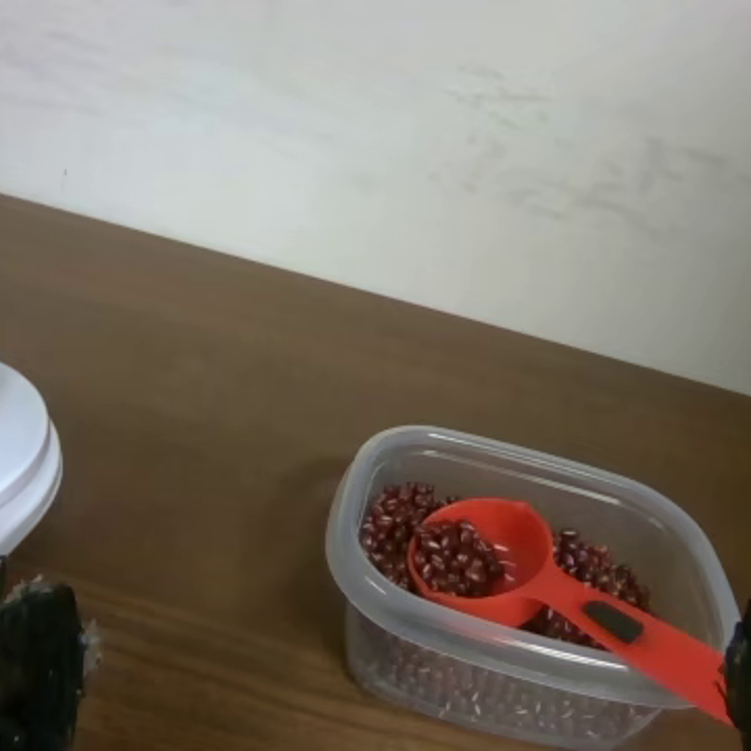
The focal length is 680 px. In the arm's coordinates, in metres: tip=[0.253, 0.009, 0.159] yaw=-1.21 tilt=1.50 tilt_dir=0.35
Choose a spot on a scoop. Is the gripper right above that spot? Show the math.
Scoop: at (660, 649)
Where the gripper would land: below the image
Offset right in the image: about 0.102 m
Offset up in the image: about 0.084 m
Image right, in the arm's axes = (cos(yaw), sin(yaw)) = (cos(-1.21), sin(-1.21)) = (0.353, -0.936)
Image up, in the arm's axes = (-sin(yaw), cos(yaw)) = (0.936, 0.353)
Move = offset right * image right + offset up * image up = 0.102 * (0.353, -0.936) + 0.084 * (0.936, 0.353) = (0.115, -0.066) m
Goal = tip + move = (0.253, 0.009) + (0.115, -0.066) = (0.368, -0.057) m
Length of the move = sqrt(0.115^2 + (-0.066)^2) = 0.133 m
Lined up (within 0.02 m)? 0.133 >= 0.02, so no
